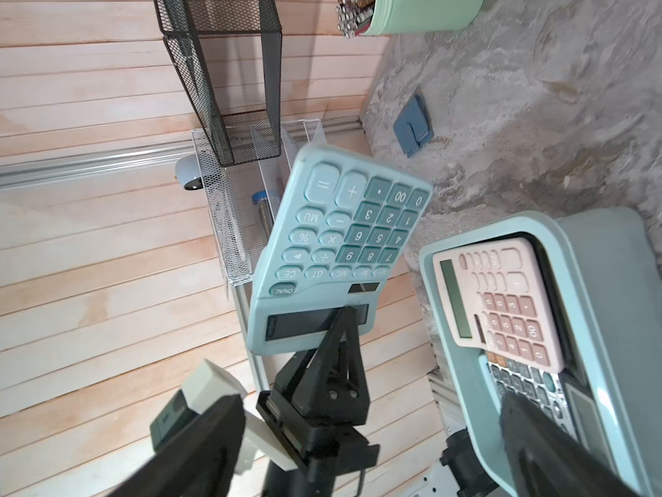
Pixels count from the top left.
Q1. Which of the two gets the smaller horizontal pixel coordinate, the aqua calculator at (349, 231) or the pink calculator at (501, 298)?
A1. The aqua calculator.

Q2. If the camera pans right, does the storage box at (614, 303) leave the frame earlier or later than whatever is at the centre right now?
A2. Later.

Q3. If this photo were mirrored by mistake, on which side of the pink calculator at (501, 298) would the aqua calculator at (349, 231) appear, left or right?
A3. Right.

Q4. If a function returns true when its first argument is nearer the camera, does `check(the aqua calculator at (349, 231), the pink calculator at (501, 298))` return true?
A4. Yes.

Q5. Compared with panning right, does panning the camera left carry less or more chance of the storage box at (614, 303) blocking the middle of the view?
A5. Less.

